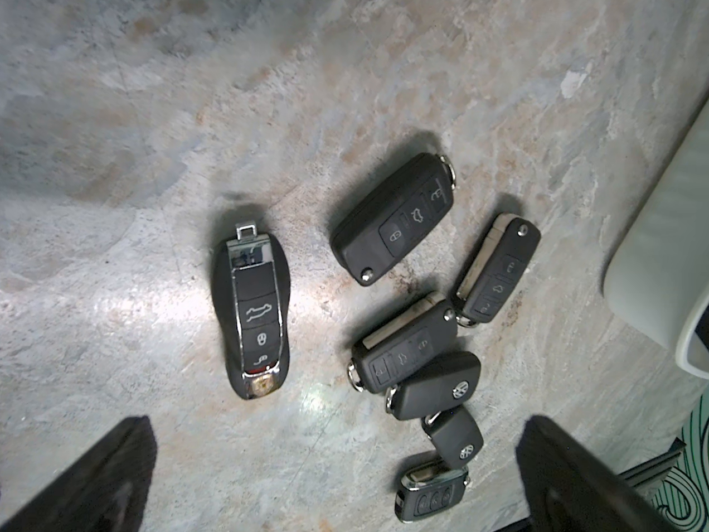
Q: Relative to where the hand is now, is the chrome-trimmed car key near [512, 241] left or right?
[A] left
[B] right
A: [B] right
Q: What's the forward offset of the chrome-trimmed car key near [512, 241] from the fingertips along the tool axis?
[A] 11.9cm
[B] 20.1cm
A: [A] 11.9cm
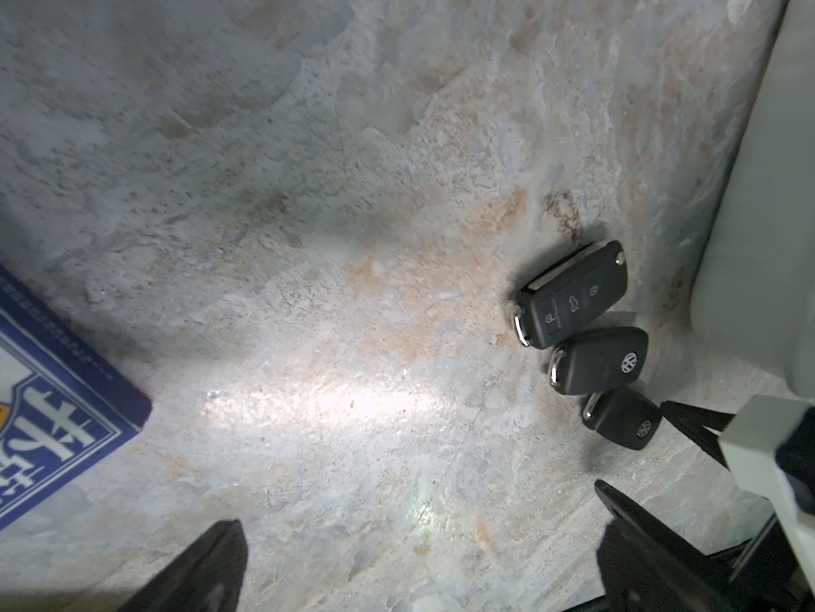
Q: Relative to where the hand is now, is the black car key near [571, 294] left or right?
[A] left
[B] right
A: [B] right
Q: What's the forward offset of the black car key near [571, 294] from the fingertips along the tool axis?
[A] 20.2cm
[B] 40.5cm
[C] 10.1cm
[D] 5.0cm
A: [C] 10.1cm
